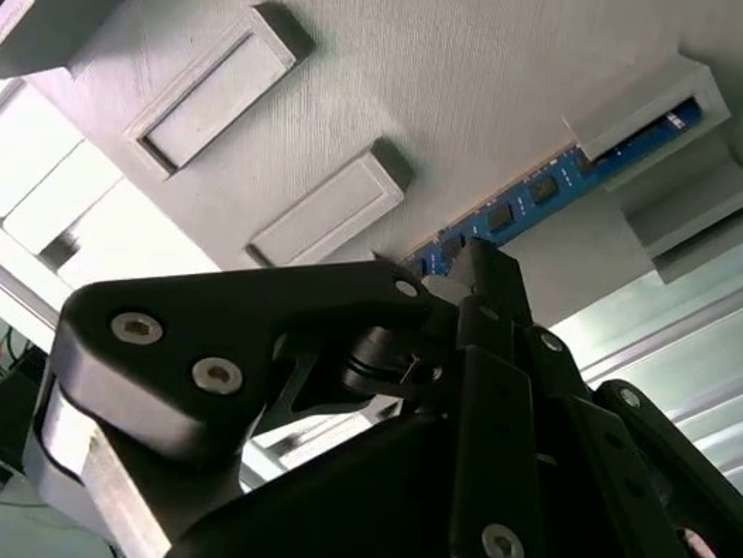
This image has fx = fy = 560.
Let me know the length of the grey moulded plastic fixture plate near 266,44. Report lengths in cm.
6.1 cm
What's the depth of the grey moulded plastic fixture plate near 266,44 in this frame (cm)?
14.8 cm
